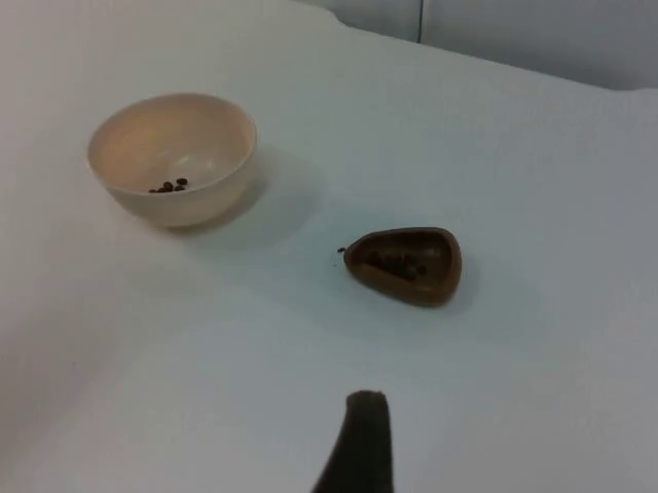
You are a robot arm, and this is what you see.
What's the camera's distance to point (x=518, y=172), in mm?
606 millimetres
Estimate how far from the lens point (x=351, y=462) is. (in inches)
3.5 inches
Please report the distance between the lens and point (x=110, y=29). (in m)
0.816 metres
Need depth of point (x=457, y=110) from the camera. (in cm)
67.7 centimetres
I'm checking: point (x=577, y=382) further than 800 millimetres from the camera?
no
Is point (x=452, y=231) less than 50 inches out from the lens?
yes
